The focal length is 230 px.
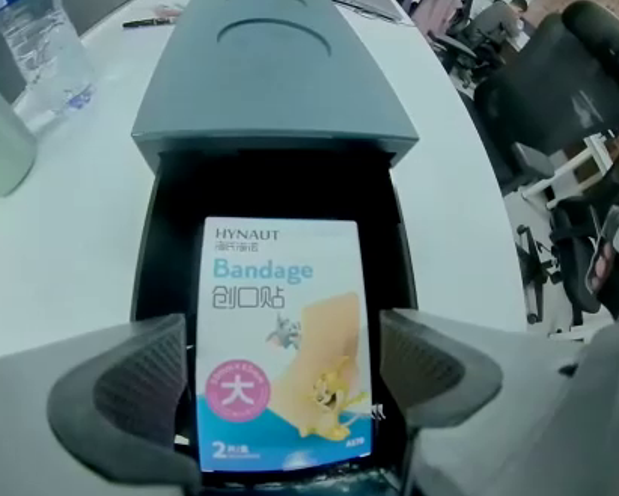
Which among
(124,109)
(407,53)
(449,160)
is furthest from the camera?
(407,53)

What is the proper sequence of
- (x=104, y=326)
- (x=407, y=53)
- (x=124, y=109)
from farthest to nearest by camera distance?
(x=407, y=53) > (x=124, y=109) > (x=104, y=326)

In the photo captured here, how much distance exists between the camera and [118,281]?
0.403 feet

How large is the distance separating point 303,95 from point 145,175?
134 millimetres

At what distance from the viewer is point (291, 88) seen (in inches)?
4.06

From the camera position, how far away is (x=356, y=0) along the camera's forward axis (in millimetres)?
297

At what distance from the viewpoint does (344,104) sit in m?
0.108

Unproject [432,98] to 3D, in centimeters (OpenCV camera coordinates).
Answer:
(17.7, -19.8, 25.3)

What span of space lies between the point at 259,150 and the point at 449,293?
17.8 centimetres

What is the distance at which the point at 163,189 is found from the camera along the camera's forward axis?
93mm

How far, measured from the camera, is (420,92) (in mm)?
250

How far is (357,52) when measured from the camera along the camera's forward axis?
0.129 m

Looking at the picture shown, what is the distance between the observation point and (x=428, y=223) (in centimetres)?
18.6

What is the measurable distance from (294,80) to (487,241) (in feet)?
0.748

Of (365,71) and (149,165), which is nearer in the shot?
(149,165)

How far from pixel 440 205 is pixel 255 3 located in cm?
25.3

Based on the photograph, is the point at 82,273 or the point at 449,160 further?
the point at 449,160

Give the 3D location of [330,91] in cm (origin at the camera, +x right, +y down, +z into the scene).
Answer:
(1.4, -8.8, 10.9)

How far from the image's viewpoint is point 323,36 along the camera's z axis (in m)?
0.126

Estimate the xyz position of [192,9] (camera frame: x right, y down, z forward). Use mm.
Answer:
(-94, -192, 108)

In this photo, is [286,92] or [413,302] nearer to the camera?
[286,92]

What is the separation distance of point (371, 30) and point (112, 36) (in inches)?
16.66

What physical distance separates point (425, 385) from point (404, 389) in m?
0.014
